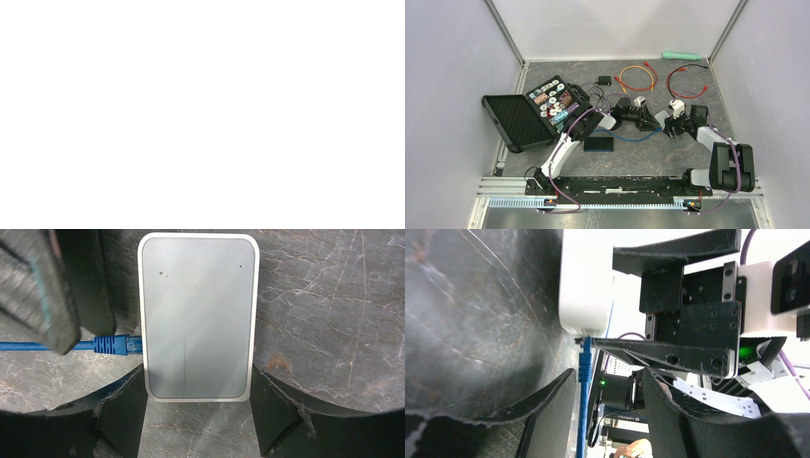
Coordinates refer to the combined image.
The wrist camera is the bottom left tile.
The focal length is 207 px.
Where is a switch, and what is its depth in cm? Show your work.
Position in the image: (196, 315)
Endpoints: (140, 317), (255, 317)
Apparent span = 255 - 140 = 115 px
True span ~ 6.8 cm
Distance from the camera = focal length * true span / apparent span = 207 * 6.8 / 115 = 12.2 cm
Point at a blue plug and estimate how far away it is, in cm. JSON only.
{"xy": [117, 345], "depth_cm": 13.9}
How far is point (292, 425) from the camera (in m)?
0.079
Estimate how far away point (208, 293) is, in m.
0.120
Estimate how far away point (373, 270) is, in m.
0.147
